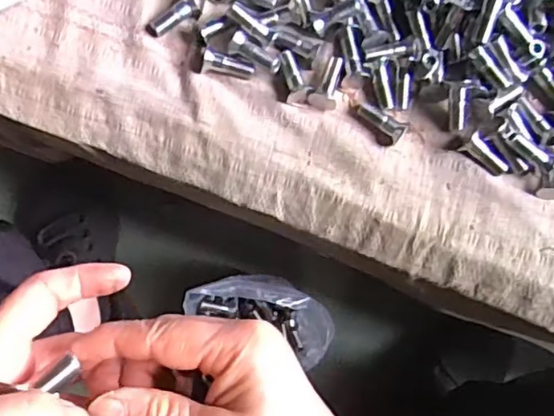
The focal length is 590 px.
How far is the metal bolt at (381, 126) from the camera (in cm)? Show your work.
Edge pixels: (353, 107), (403, 134)
True span: about 3.8 cm
Span in the image = sqrt((403 - 353)^2 + (134 - 107)^2) = 57 px
Depth = focal length * true span / span in the image = 590 * 3.8 / 57 = 39.3 cm
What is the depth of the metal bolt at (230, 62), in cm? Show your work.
Edge pixels: (202, 59), (254, 67)
True span: about 3.6 cm
Span in the image = sqrt((254 - 202)^2 + (67 - 59)^2) = 53 px
Depth = focal length * true span / span in the image = 590 * 3.6 / 53 = 40.1 cm
